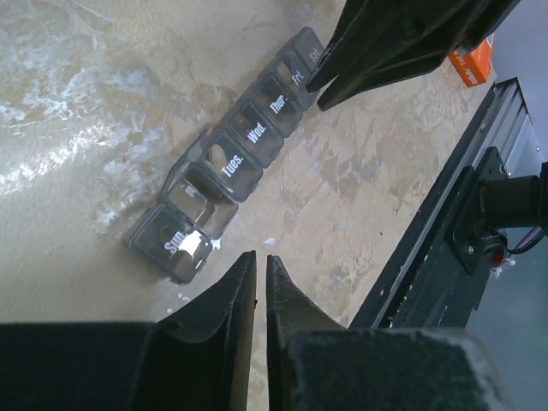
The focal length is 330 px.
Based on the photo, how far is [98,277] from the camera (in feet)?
0.551

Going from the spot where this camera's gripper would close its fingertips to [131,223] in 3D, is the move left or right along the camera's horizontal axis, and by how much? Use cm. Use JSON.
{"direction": "left", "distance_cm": 7.2}

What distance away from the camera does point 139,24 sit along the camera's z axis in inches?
7.51

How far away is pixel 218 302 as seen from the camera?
0.091 meters

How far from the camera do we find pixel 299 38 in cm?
23.7

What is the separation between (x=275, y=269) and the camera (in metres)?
0.123

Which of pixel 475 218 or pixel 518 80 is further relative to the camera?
pixel 518 80

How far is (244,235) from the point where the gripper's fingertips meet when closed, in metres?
0.077

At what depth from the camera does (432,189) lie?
38.4 centimetres

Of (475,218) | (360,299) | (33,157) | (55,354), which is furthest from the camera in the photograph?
(475,218)

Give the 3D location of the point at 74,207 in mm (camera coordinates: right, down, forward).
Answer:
(-102, 0, 164)

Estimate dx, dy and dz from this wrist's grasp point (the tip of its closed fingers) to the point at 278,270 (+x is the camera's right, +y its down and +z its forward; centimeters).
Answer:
(0.8, -0.2, -2.6)

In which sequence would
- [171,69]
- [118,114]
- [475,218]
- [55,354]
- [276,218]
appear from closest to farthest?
[55,354] < [118,114] < [171,69] < [276,218] < [475,218]

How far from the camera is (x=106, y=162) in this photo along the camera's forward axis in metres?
0.175

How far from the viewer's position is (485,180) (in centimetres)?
43.0

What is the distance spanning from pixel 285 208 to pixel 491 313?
0.363m

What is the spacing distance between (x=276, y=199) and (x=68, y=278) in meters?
0.136

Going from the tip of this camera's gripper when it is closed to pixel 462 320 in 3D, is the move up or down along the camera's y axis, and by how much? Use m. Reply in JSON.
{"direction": "down", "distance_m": 0.107}

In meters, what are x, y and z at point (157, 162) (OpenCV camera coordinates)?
(-0.070, -0.026, 0.191)

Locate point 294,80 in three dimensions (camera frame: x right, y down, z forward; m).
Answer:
(0.010, -0.088, 0.231)

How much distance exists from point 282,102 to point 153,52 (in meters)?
0.083

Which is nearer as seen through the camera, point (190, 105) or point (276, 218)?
point (190, 105)

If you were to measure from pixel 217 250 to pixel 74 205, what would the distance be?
8.3 centimetres

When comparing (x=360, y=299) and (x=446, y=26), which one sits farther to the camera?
(x=360, y=299)

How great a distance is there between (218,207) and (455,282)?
0.318 metres

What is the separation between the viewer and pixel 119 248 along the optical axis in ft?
0.575

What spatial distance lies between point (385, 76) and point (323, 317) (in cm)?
18.5
